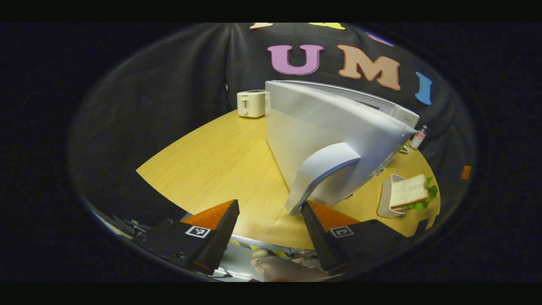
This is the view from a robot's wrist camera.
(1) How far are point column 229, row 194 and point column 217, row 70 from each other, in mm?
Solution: ~812 mm.
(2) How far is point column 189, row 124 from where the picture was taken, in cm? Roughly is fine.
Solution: ~64 cm.
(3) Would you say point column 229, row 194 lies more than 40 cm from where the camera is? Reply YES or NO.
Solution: NO.
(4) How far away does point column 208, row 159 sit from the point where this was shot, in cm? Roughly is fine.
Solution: ~37 cm.
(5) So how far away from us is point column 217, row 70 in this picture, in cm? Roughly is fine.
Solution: ~63 cm.
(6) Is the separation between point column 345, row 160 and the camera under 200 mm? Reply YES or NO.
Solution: YES.
